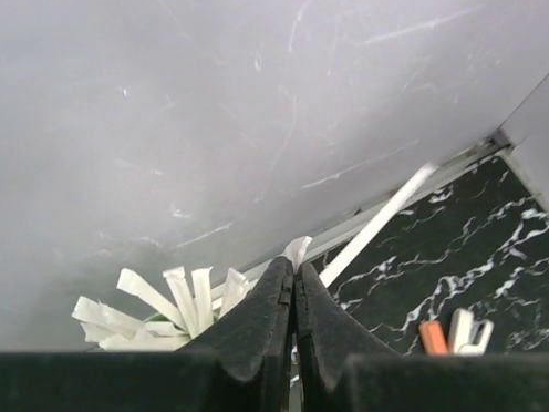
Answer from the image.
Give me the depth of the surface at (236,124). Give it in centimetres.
29.1 cm
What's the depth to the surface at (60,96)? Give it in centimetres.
20.2 cm
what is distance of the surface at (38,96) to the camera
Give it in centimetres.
19.7 cm
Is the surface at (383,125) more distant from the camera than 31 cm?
Yep
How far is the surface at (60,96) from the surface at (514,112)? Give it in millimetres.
619 mm
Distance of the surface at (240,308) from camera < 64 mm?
Nope
